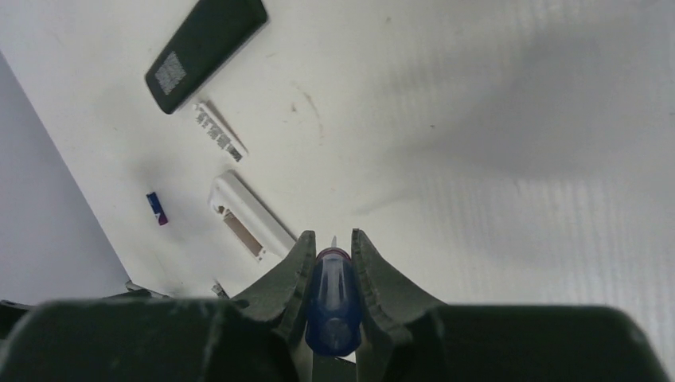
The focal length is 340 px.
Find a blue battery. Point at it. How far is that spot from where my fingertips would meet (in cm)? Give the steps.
Where the fingertips would meet: at (335, 235), depth ≈ 14.9 cm
Blue battery: at (153, 199), depth ≈ 42.4 cm
Ahead = object depth - fingertip depth = 42.4 - 14.9 = 27.5 cm
Right of the fingertips ≈ -22.8 cm
Down from the fingertips ≈ -1.1 cm
Total distance = sqrt(ahead^2 + right^2 + down^2) = sqrt(27.5^2 + (-22.8)^2 + (-1.1)^2) = 35.7 cm
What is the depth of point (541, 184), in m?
0.157
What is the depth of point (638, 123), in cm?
12.8
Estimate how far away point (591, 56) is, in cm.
12.8
